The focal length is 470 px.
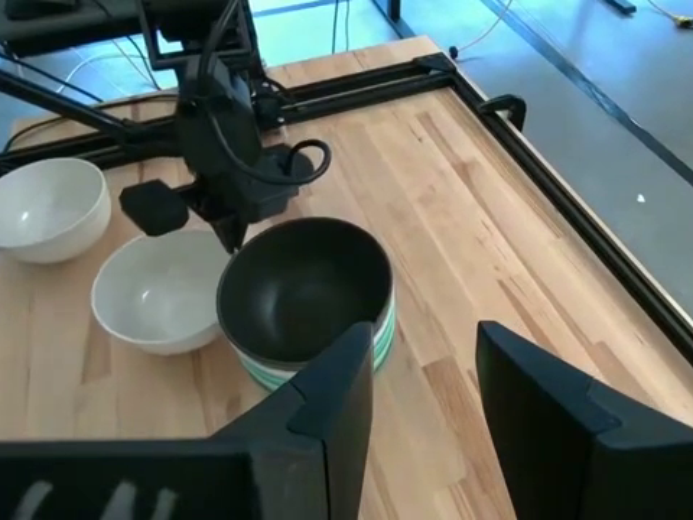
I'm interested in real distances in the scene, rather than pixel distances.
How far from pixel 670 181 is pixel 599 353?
1.769 m

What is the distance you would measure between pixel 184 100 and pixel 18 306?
415mm

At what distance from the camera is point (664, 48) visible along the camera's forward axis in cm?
244.1

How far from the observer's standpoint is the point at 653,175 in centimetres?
187.3

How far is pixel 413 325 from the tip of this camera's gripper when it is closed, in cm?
44.5

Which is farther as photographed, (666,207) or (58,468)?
(666,207)

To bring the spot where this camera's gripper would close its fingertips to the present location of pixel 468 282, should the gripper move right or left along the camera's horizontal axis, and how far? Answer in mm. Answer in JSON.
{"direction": "right", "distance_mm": 133}

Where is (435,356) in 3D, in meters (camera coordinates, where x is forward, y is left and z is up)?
(0.520, -0.100, -0.108)

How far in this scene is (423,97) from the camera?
0.822 m

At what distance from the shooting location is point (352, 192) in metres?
0.687

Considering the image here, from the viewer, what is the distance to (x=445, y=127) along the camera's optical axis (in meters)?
0.764

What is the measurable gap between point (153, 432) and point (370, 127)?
1.767 feet

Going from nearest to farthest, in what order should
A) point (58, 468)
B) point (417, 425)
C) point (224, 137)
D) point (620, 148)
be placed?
1. point (58, 468)
2. point (224, 137)
3. point (417, 425)
4. point (620, 148)

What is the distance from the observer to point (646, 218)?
173.6 centimetres

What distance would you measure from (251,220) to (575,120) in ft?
7.021

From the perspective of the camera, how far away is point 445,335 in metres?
0.535

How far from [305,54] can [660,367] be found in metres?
2.488

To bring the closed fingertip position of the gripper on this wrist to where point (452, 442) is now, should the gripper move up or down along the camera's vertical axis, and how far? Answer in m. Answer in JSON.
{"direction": "down", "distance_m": 0.164}

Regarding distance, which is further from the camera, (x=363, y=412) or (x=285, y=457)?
(x=363, y=412)

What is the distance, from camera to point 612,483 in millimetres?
52

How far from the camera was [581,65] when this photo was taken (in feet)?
7.845

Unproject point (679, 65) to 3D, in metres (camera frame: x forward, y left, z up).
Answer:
(2.339, -1.764, 1.031)

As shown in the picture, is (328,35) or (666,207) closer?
(666,207)

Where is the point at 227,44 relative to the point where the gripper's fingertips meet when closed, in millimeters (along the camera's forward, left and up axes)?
(282, 115, 194)

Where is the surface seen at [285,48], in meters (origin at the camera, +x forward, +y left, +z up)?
(2.617, 0.331, 1.162)

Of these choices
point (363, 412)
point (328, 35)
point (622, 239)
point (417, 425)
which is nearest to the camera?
point (363, 412)

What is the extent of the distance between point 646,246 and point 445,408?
1.566 metres
